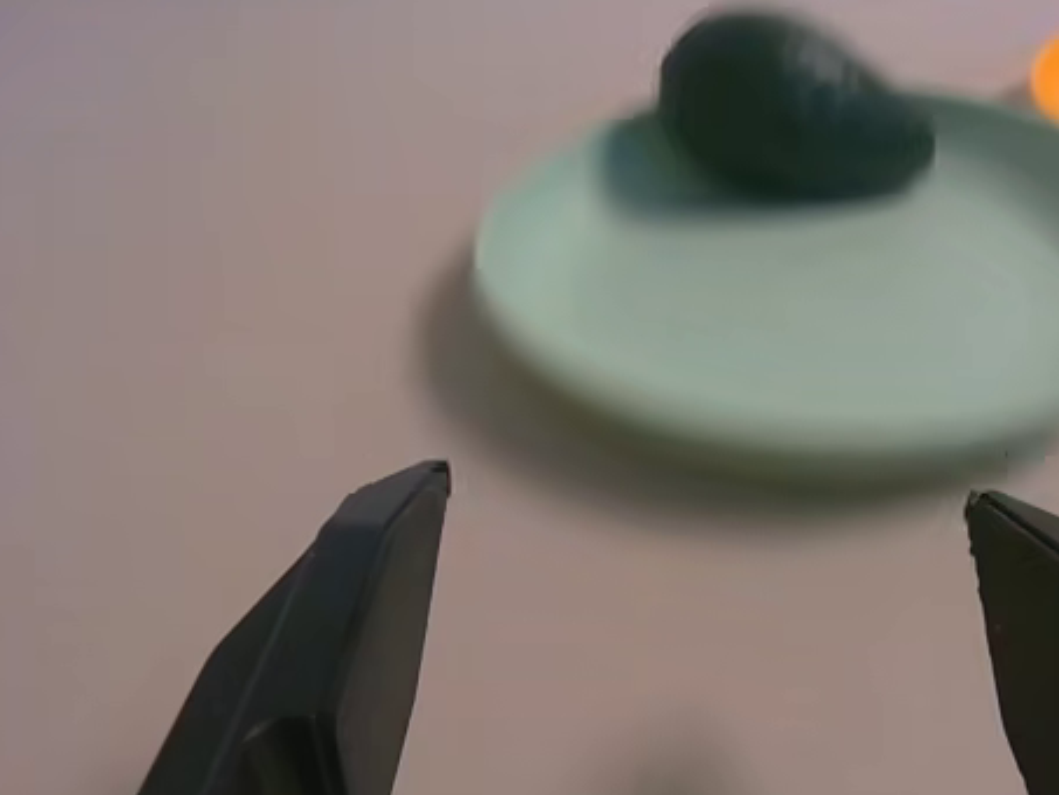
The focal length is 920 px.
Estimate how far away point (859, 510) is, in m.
0.19
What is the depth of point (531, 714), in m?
0.16
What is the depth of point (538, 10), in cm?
41.8
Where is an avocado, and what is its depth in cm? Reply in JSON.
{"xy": [770, 104], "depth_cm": 26.2}
